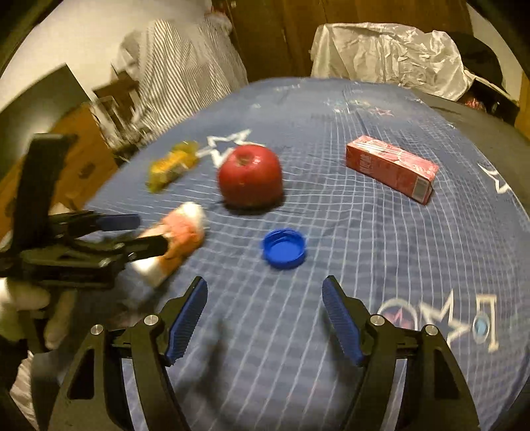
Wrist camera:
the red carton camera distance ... 20.6 centimeters
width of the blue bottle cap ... 3.7 centimeters
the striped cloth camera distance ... 92.4 centimeters
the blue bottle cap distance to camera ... 17.5 centimeters
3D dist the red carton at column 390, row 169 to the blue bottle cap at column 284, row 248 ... 16.4 centimeters
